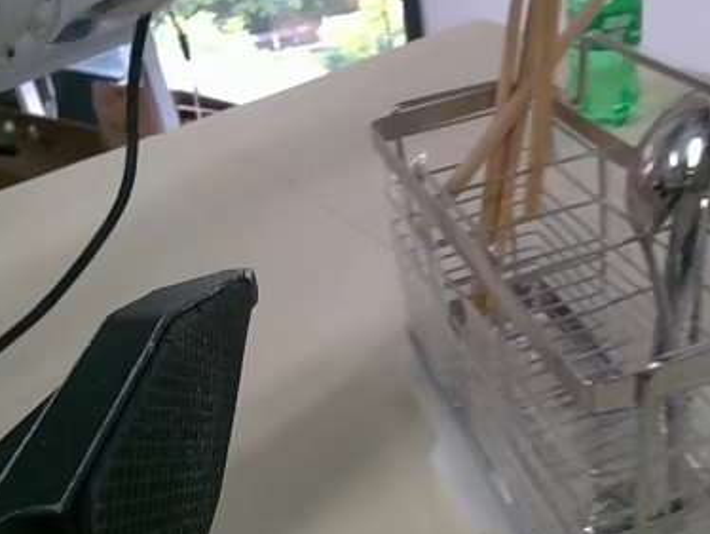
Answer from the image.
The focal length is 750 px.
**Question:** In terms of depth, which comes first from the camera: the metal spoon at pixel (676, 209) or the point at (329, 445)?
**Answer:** The metal spoon at pixel (676, 209)

